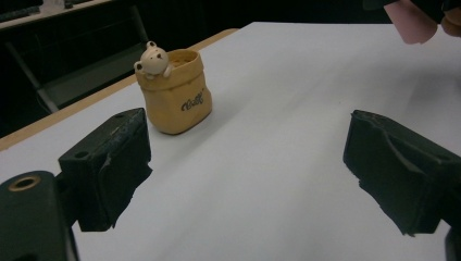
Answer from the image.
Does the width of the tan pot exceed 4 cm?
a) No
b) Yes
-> b)
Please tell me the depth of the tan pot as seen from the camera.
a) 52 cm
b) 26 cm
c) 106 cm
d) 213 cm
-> b)
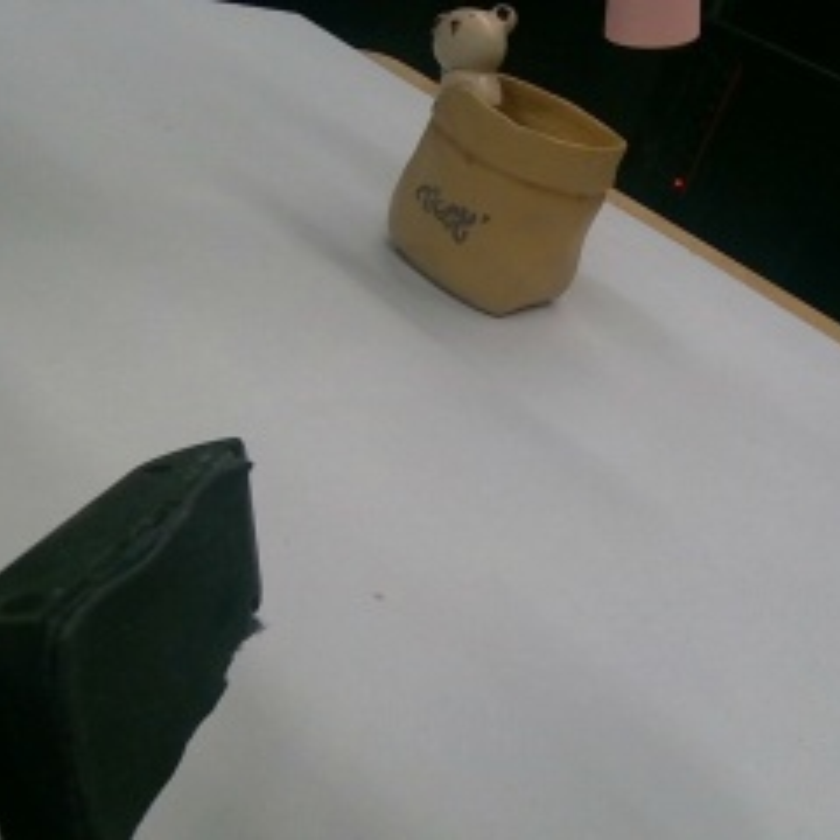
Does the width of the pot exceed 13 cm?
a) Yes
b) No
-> b)
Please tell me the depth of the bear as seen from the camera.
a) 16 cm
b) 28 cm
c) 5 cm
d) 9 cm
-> b)
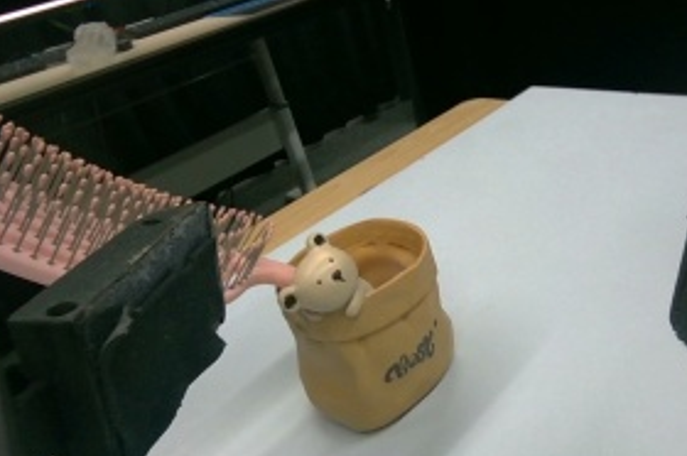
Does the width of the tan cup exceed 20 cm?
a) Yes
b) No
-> b)
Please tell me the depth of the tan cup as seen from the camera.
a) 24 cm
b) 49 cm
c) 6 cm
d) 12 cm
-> a)
